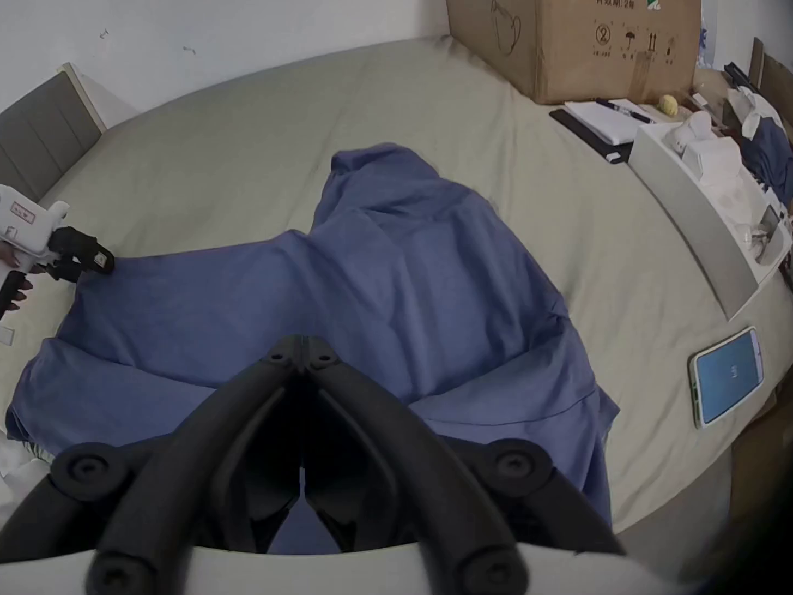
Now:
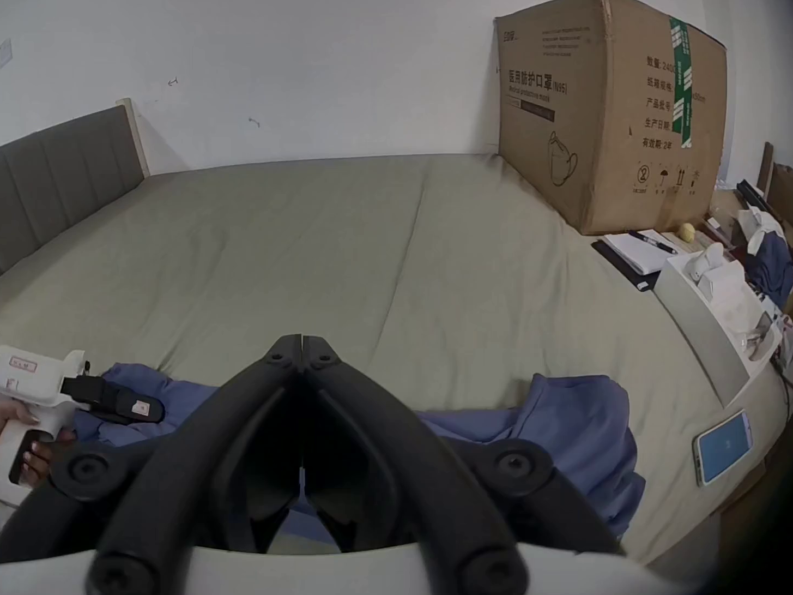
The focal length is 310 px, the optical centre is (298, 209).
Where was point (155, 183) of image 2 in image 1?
[110, 136]
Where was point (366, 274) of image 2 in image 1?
[283, 172]
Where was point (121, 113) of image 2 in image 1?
[64, 79]
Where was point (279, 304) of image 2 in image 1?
[198, 218]
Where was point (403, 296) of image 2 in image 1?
[317, 188]
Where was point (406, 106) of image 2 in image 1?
[339, 0]
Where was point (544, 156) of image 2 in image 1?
[490, 27]
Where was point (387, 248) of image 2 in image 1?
[309, 142]
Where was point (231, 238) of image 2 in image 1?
[166, 167]
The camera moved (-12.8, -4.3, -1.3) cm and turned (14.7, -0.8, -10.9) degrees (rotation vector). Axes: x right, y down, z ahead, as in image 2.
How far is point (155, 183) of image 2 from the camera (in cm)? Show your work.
Match in image 1: (110, 136)
Lens distortion: too large to triangulate
Estimated depth ≈ 122.3 cm
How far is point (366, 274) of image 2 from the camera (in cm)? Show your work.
Match in image 1: (283, 172)
Lens distortion: small
Corrected for the turn = (283, 172) rotated by (-14.7, 0.8, 10.9) degrees = (287, 250)
Parallax in x = 287 - 366 = -79 px
Pixels from centre = 287 - 298 = -11 px
Depth = (focal length * move right - pixels from centre * move ahead) / parallax = (310 * (-12.8) - (-11) * (-1.3)) / (-79) = (-3968 - 14.3) / (-79) = -3982.3 / (-79) = 50.4 cm
